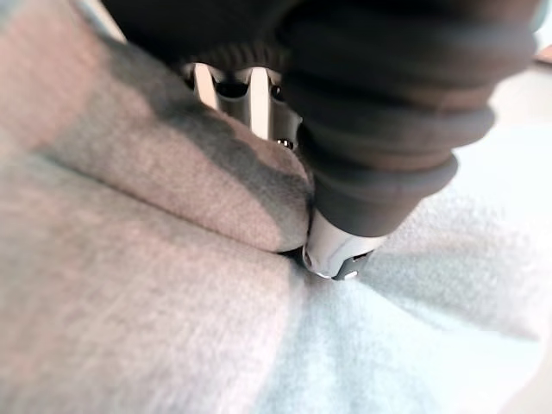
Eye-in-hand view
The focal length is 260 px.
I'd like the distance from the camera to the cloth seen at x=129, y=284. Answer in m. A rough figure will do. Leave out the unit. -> 0.06
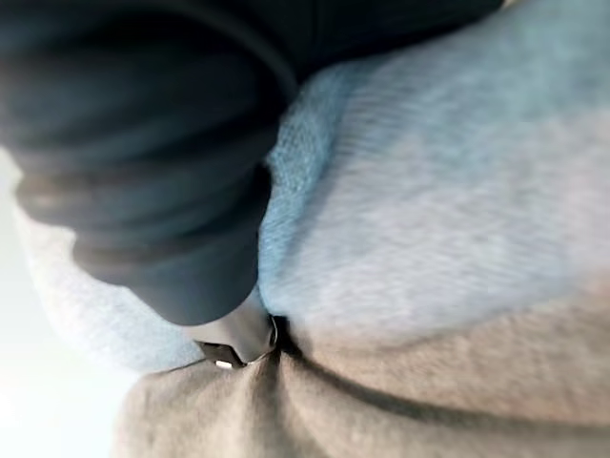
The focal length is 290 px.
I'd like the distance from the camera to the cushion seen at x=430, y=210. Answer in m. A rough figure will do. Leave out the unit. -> 0.06
